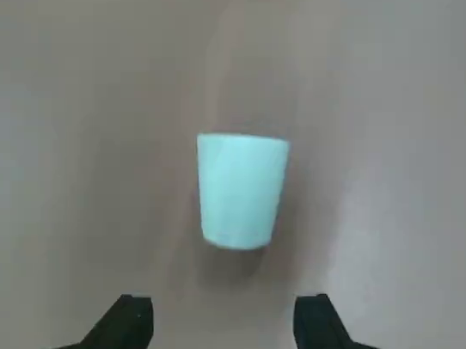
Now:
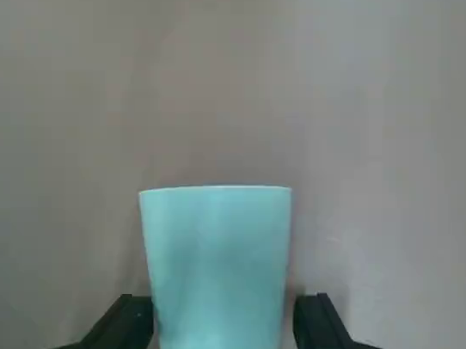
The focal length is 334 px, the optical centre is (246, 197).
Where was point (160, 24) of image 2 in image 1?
[216, 17]
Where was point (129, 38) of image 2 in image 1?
[194, 26]
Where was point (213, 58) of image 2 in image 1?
[251, 45]
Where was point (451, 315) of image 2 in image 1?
[388, 236]
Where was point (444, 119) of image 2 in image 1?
[409, 103]
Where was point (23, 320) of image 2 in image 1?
[119, 210]
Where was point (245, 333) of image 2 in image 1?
[250, 221]
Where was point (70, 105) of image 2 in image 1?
[151, 73]
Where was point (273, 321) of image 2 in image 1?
[267, 218]
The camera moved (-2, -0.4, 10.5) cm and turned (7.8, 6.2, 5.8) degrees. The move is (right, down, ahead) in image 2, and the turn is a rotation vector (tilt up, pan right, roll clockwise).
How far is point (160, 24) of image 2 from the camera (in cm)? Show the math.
Match in image 1: (216, 17)
Lens distortion: small
Without the rotation = (216, 17) rotated by (-7.8, -6.2, -5.8) degrees = (167, 75)
Shift in y = 75 - 24 = 51 px
Pixels from centre = 75 - 197 = -122 px
Depth = (focal length * move down - pixels from centre * move ahead) / shift = (334 * (-0.4) - (-122) * 10.5) / 51 = (-133.6 - (-1281)) / 51 = 1147.4 / 51 = 22.5 cm
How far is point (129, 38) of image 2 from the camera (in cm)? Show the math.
Match in image 1: (194, 26)
Lens distortion: small
Without the rotation = (194, 26) rotated by (-7.8, -6.2, -5.8) degrees = (146, 84)
Shift in y = 84 - 38 = 46 px
Pixels from centre = 84 - 197 = -113 px
Depth = (focal length * move down - pixels from centre * move ahead) / shift = (334 * (-0.4) - (-113) * 10.5) / 46 = (-133.6 - (-1186.5)) / 46 = 1052.9 / 46 = 22.9 cm
